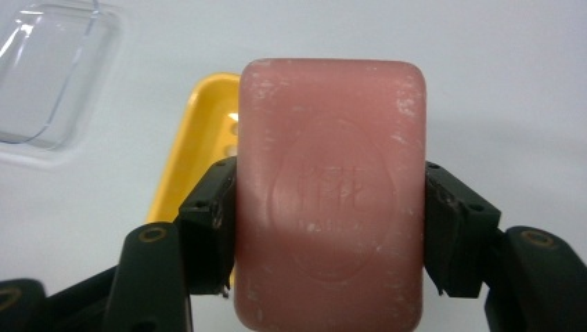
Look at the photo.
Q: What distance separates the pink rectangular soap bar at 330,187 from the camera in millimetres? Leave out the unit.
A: 71
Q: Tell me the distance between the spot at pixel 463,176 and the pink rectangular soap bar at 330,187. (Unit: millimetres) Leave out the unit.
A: 182
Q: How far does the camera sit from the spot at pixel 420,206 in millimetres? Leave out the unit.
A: 74
